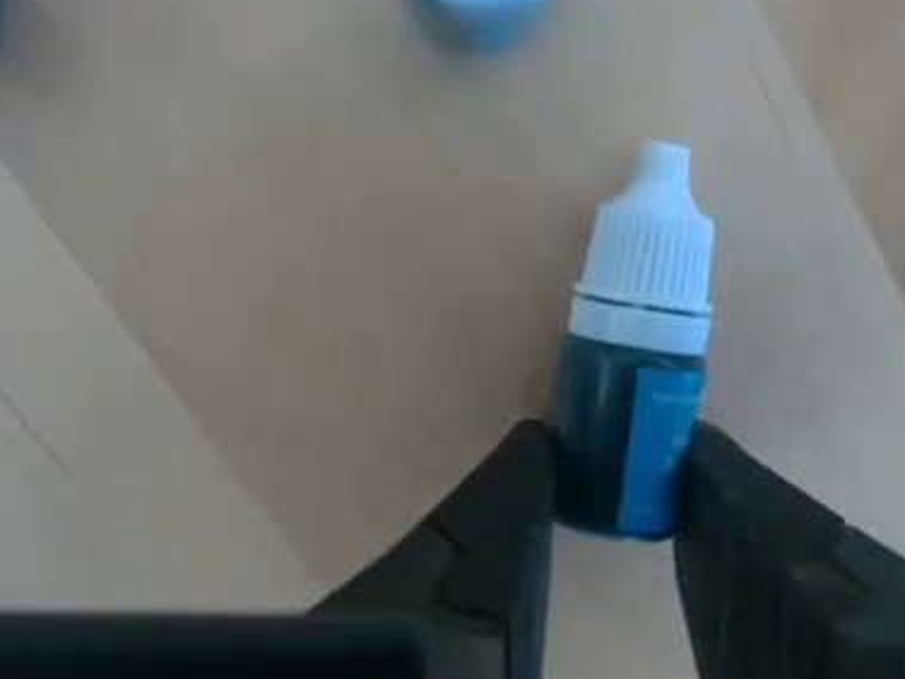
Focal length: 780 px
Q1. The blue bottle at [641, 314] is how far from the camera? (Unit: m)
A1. approx. 0.094 meters

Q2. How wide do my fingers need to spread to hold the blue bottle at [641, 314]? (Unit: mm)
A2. approx. 17 millimeters

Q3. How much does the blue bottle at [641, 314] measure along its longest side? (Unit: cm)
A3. approx. 5.0 centimeters

